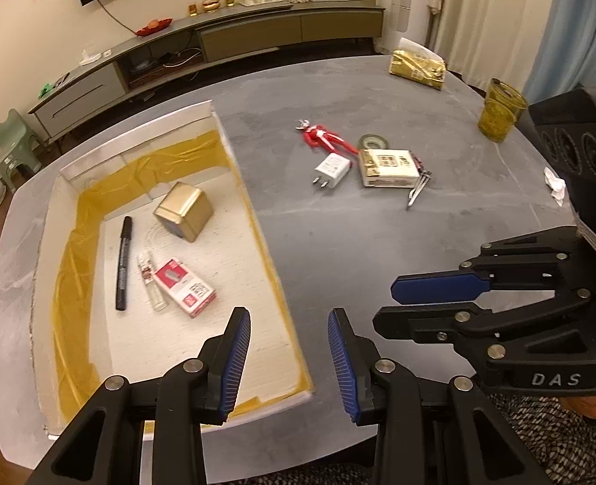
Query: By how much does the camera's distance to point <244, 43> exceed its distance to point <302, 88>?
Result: 27.2 inches
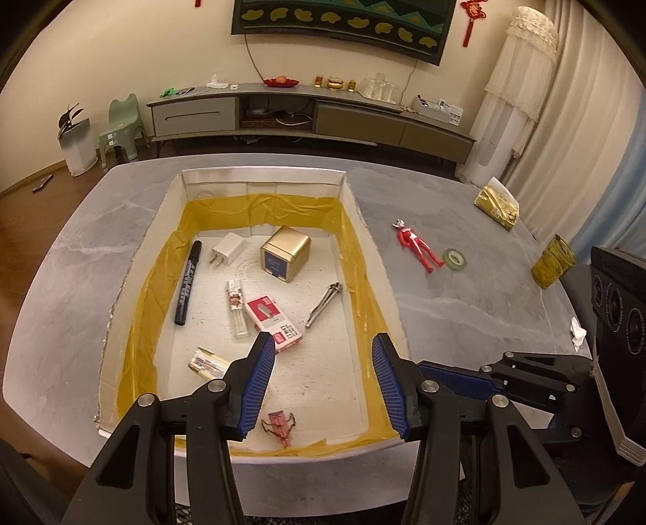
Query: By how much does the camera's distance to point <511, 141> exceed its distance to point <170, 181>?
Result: 31.4 inches
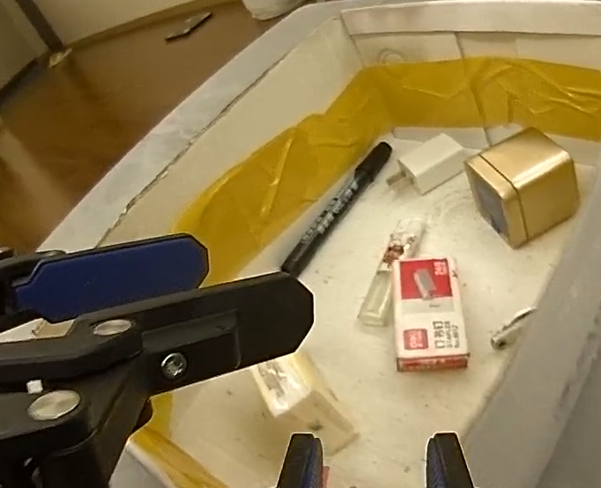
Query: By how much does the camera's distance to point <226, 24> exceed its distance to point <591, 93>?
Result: 95.6 inches
